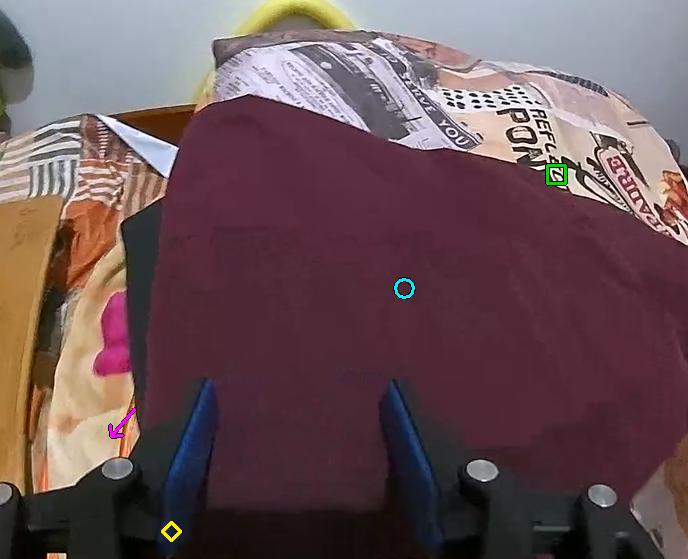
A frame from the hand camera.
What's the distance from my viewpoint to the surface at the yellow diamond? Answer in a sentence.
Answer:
The camera is separated from the surface at the yellow diamond by 62 millimeters.
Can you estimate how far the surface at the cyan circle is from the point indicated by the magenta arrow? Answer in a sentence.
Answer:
Taking depth into account, the point indicated by the magenta arrow and the surface at the cyan circle are 233 millimeters apart.
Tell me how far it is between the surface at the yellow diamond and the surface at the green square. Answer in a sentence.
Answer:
The direct distance between the surface at the yellow diamond and the surface at the green square works out to 498 millimeters.
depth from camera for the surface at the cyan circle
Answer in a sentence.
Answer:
The picture puts the surface at the cyan circle at a depth of 168 millimeters.
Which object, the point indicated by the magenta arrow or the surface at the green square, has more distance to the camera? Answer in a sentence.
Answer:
Out of the point indicated by the magenta arrow and the surface at the green square, the one further from the camera is the surface at the green square.
